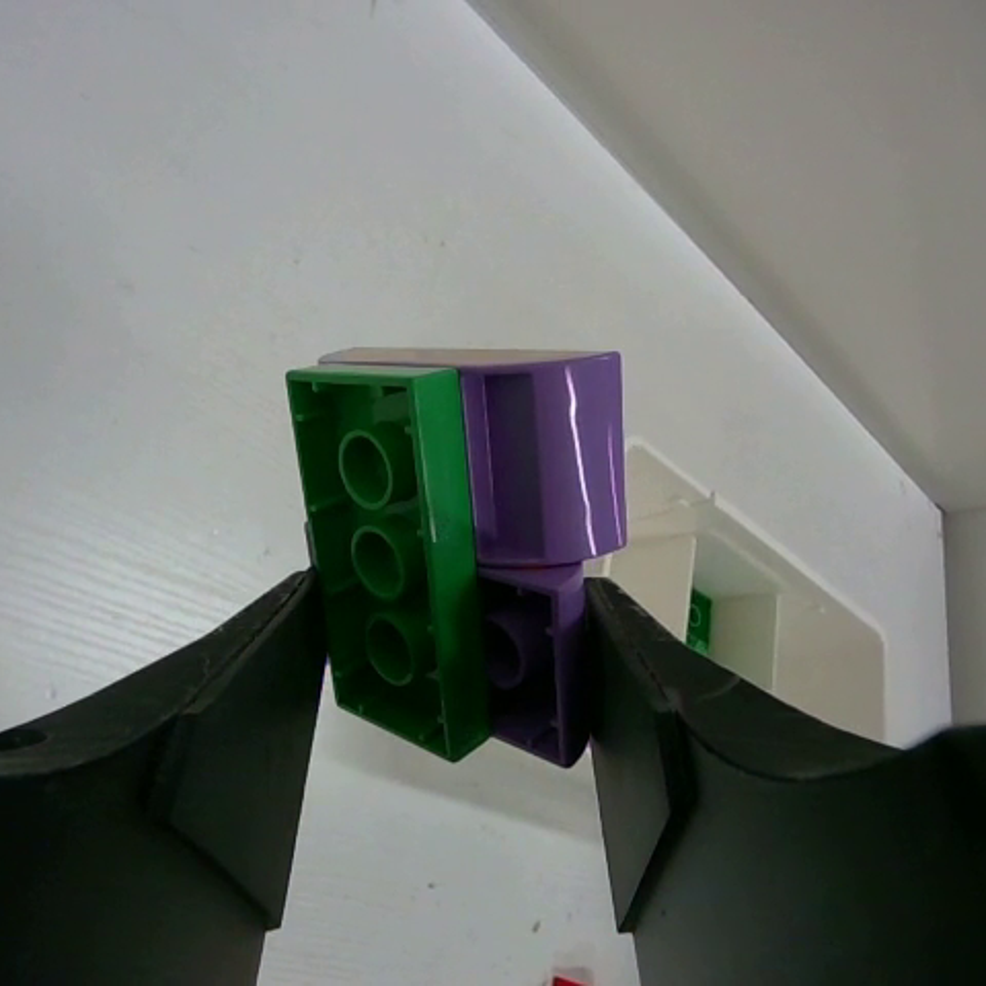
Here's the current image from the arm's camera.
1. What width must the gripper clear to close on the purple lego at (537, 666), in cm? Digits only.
1.6
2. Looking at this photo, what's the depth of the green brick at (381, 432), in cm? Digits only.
12.1
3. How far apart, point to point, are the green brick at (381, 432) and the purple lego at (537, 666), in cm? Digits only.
4.4
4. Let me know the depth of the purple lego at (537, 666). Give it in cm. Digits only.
12.8
